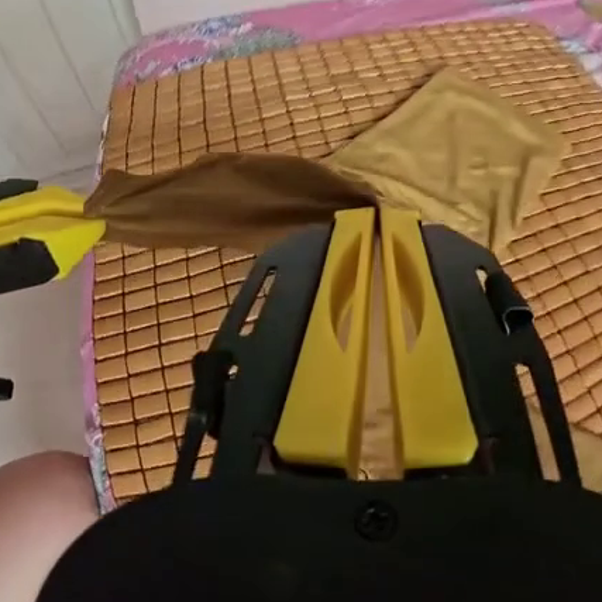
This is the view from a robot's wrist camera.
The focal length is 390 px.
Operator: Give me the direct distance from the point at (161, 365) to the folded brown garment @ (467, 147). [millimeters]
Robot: About 439 millimeters.
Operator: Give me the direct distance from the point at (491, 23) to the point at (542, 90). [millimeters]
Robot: About 209 millimeters.
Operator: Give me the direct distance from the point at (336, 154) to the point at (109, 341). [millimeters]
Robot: About 348 millimeters.
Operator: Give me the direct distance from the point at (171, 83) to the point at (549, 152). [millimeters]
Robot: About 592 millimeters.
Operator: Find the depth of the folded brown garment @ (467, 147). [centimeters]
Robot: It's 44.1 centimeters away.
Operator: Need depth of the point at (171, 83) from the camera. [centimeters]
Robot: Depth: 57.2 centimeters.
